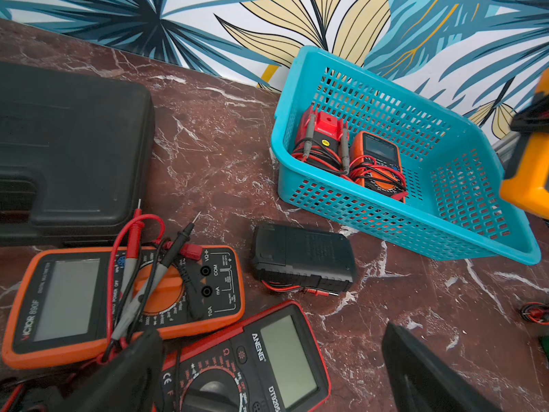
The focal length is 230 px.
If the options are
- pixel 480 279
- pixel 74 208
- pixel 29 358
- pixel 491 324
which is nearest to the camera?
pixel 29 358

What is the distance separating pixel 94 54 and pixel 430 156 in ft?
2.049

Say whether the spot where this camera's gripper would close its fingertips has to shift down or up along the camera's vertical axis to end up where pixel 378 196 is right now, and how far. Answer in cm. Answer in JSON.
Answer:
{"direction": "up", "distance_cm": 6.0}

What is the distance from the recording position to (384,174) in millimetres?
349

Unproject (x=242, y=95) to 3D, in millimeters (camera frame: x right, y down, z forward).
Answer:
(-61, -194, 433)

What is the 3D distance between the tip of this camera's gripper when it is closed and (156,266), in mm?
140

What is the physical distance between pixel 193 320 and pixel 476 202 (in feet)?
1.415

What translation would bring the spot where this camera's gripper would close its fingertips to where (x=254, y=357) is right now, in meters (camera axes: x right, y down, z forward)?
(-0.018, 0.076, 0.109)

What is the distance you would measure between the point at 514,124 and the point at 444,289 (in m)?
0.222

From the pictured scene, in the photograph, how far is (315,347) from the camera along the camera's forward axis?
227 mm

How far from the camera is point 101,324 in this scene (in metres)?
0.177

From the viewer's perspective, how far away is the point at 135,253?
0.651 ft

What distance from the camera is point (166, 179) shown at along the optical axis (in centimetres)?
30.2

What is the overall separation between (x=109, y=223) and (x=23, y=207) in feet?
0.325

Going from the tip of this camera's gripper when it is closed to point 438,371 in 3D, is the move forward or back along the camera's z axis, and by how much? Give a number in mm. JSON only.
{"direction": "back", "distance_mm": 28}

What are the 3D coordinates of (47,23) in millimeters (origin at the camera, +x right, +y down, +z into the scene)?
(-386, -291, 388)

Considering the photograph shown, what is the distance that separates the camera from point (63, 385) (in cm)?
17.0

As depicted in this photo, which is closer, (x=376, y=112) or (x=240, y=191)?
(x=240, y=191)

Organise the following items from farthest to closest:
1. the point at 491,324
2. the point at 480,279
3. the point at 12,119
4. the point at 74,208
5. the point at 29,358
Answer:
1. the point at 480,279
2. the point at 491,324
3. the point at 12,119
4. the point at 74,208
5. the point at 29,358

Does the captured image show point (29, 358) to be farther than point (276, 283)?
No

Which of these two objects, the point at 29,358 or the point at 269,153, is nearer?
the point at 29,358

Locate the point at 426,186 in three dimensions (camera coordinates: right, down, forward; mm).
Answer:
(297, -35, 450)

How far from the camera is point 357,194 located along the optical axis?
0.786 ft

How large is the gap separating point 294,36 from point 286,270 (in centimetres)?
39.7

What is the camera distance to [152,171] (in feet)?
0.991

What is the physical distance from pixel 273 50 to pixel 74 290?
45.3 centimetres

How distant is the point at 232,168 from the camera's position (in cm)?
34.2
